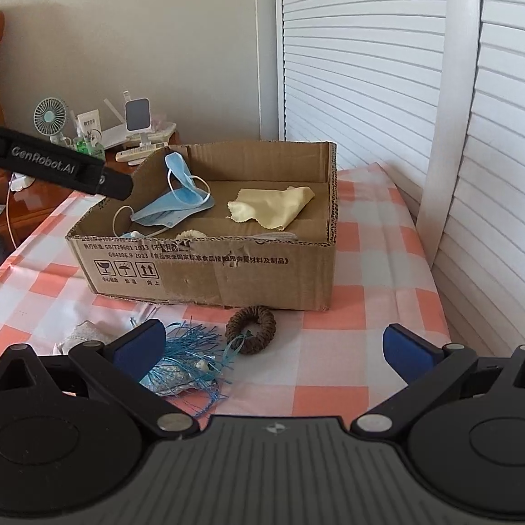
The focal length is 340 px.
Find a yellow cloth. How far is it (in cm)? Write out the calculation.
Position in the image: (273, 208)
Endpoints: (229, 210), (302, 208)
Size in the image = sqrt((302 - 229)^2 + (210 - 208)^2) = 73 px
Real size: about 8.9 cm
Distance = focal length * real size / size in the image = 340 * 8.9 / 73 = 41.5 cm
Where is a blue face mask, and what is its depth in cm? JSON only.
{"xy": [172, 208], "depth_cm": 40.5}
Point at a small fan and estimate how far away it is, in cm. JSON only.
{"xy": [51, 111], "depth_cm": 69.6}
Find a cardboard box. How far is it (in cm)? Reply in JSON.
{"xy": [230, 267], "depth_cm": 27.8}
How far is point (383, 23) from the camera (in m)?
0.432
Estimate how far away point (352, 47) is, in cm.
54.5
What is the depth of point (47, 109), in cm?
68.8
